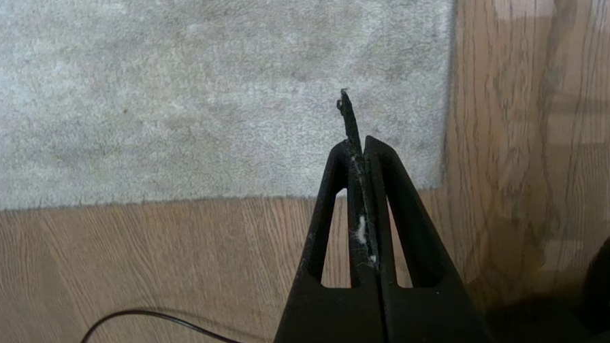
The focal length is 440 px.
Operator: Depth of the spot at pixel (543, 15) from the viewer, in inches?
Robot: about 16 inches
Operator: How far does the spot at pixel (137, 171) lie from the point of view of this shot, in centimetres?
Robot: about 50 centimetres
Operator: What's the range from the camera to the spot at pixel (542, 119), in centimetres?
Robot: about 45 centimetres
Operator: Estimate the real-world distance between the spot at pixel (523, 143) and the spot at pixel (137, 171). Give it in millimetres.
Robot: about 424 millimetres
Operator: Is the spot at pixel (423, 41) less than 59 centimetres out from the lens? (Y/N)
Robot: Y
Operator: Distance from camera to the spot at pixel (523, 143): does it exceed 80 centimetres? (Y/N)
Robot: N
